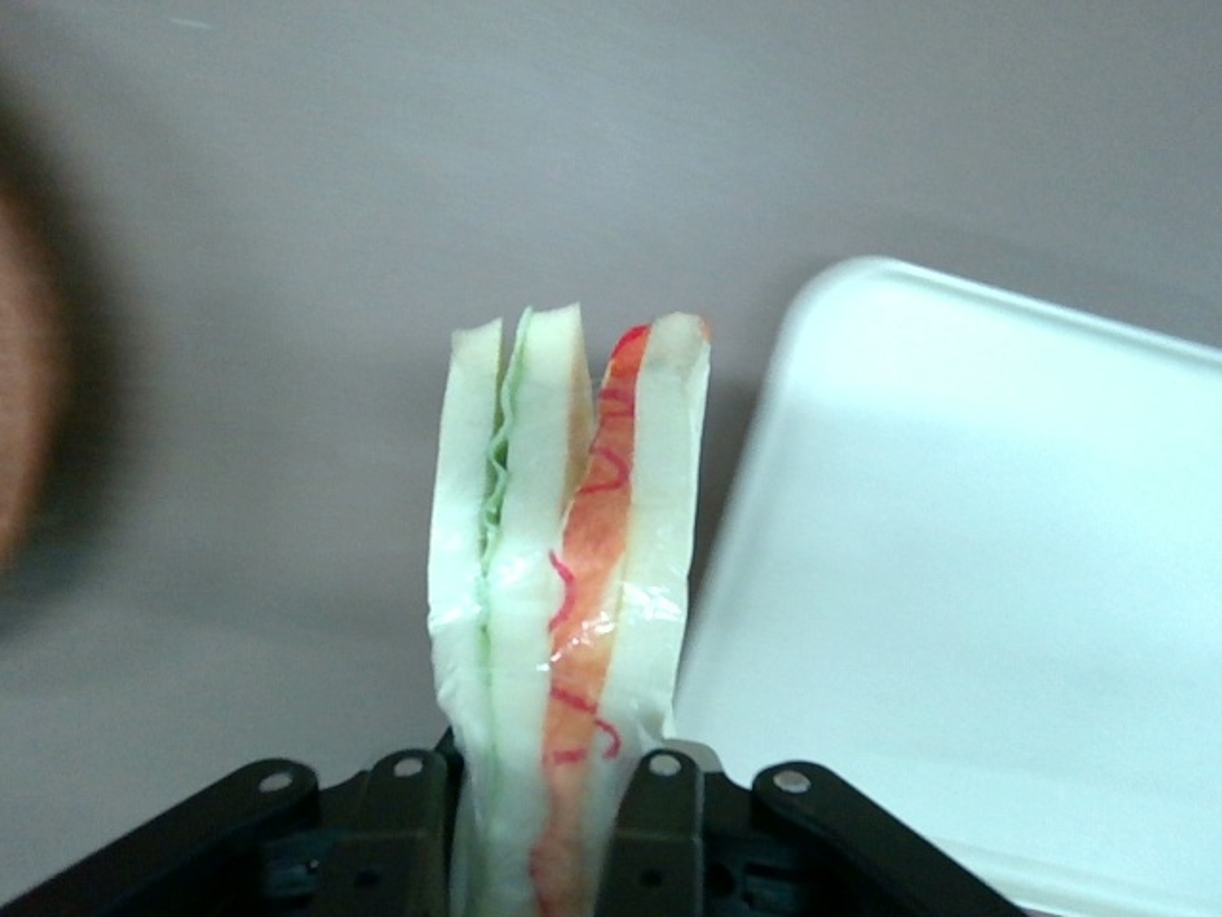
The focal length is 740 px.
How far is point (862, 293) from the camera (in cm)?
28.8
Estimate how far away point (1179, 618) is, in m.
0.324
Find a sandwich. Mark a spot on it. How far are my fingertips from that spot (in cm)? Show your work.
Where the fingertips would meet: at (561, 705), depth: about 16.3 cm
Sandwich: at (564, 631), depth: about 12.3 cm
Ahead = object depth - fingertip depth = 12.3 - 16.3 = -4.0 cm
Right of the fingertips: about 0.4 cm
Down from the fingertips: about -2.5 cm
Total distance = sqrt(ahead^2 + right^2 + down^2) = sqrt((-4.0)^2 + 0.4^2 + (-2.5)^2) = 4.7 cm
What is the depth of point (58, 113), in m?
0.277
